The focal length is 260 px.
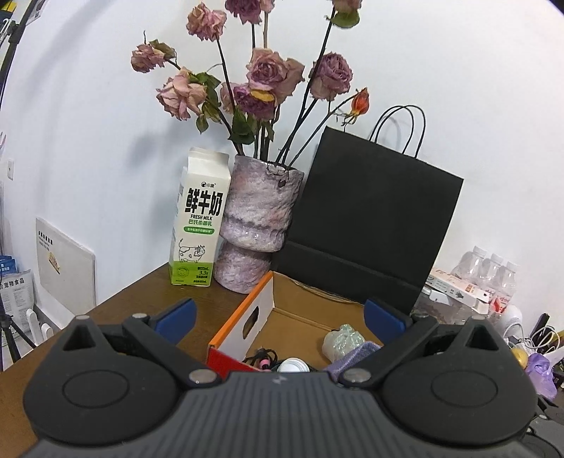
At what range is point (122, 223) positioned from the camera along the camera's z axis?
2.068 feet

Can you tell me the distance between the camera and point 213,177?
0.397m

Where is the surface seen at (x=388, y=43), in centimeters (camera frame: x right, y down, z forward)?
(23.0, -41.1, 42.0)

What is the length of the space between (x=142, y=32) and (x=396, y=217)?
80.3 centimetres

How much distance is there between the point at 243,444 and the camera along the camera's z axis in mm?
37

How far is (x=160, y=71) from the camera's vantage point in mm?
521

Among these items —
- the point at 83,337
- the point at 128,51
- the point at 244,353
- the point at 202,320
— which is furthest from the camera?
the point at 128,51

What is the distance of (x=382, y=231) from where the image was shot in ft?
1.330

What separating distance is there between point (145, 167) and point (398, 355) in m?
0.669

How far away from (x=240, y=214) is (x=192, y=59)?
418mm

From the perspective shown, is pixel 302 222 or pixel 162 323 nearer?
pixel 162 323

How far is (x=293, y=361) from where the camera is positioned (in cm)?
29.8

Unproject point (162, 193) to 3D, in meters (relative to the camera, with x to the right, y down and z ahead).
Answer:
(-0.287, -0.101, 0.587)

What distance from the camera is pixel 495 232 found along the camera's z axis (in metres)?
0.461

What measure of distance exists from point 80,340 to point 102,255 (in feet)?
2.516

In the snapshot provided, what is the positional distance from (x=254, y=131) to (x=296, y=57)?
230 millimetres

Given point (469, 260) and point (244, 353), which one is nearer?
point (244, 353)

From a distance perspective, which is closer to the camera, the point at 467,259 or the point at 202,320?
the point at 202,320

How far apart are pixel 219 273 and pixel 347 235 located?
0.240m

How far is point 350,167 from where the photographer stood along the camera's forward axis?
1.316 ft

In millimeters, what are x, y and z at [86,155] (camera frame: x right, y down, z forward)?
(-587, -242, 610)

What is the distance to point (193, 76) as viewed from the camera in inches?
11.97

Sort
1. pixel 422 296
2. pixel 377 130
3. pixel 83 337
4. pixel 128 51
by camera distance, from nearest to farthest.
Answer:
pixel 83 337 → pixel 422 296 → pixel 377 130 → pixel 128 51
